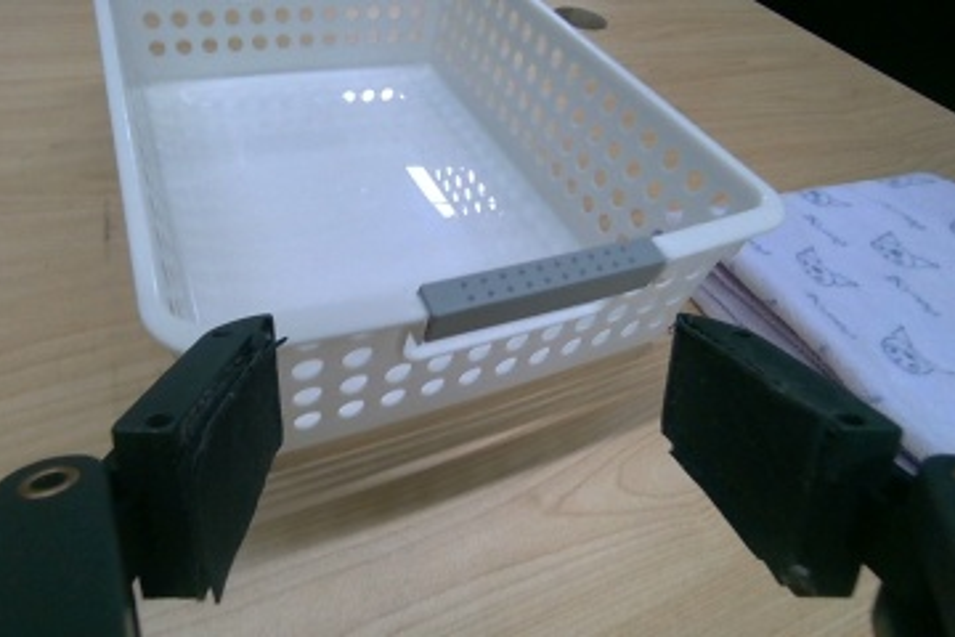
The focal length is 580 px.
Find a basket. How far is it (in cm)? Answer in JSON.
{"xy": [415, 181], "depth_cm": 31.4}
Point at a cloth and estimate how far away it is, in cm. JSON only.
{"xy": [850, 285], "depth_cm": 26.3}
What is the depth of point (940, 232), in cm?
30.4
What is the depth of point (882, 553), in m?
0.064
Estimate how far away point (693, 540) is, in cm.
20.0
